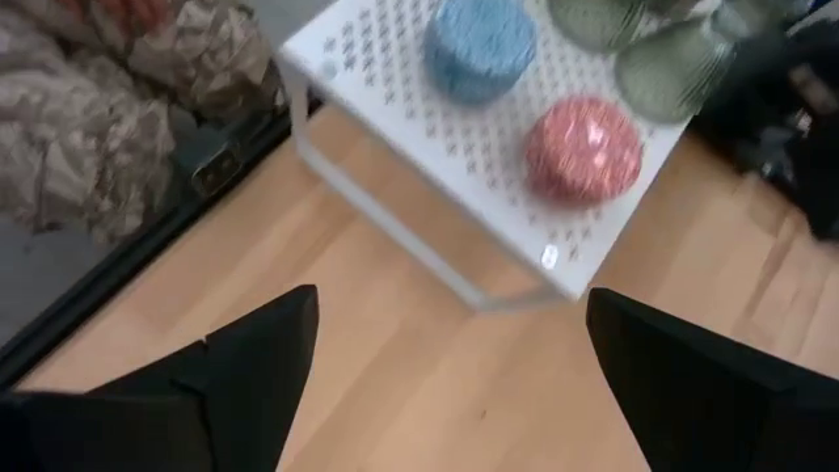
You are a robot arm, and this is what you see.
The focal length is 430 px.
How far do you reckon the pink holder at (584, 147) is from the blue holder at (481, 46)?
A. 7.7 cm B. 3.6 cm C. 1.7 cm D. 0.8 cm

A

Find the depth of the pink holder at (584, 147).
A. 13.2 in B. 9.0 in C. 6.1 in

B

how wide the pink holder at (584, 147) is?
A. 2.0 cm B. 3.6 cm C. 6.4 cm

C

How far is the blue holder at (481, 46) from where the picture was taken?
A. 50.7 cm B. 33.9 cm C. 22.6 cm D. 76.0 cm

C

